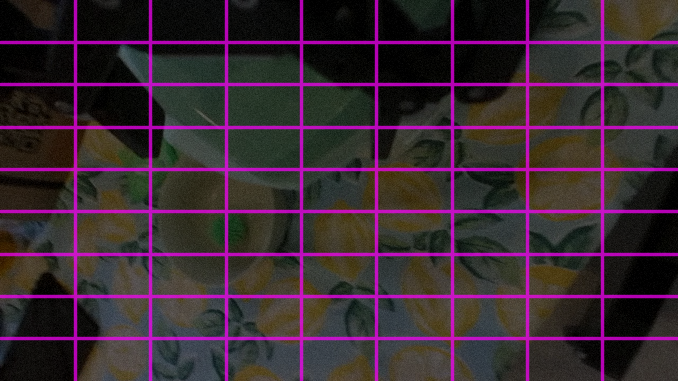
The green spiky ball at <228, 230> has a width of four centimetres.
